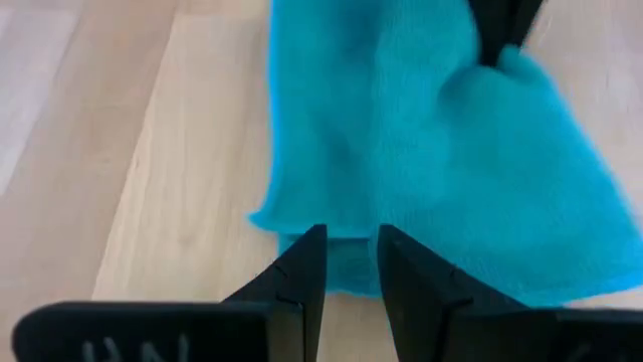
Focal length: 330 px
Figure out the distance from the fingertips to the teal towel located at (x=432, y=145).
About 0.053 m straight-line.
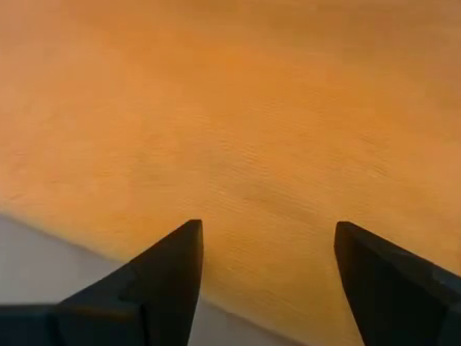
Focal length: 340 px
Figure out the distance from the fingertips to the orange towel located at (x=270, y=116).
About 0.059 m straight-line.
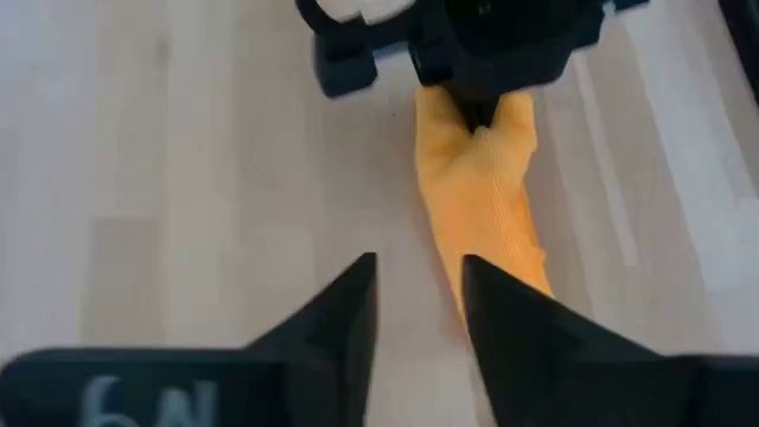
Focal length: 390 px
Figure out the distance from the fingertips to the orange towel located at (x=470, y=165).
About 0.159 m straight-line.
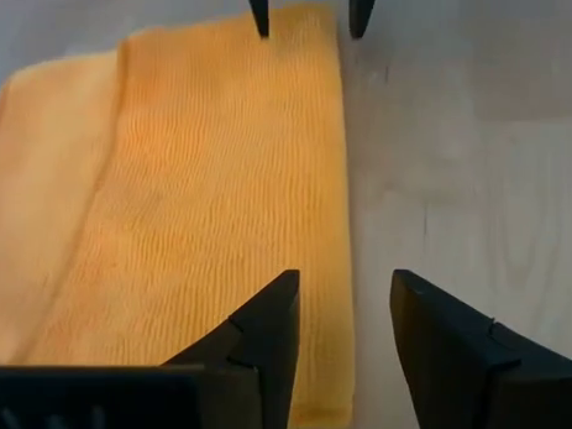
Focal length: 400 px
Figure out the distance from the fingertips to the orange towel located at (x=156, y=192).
About 0.094 m straight-line.
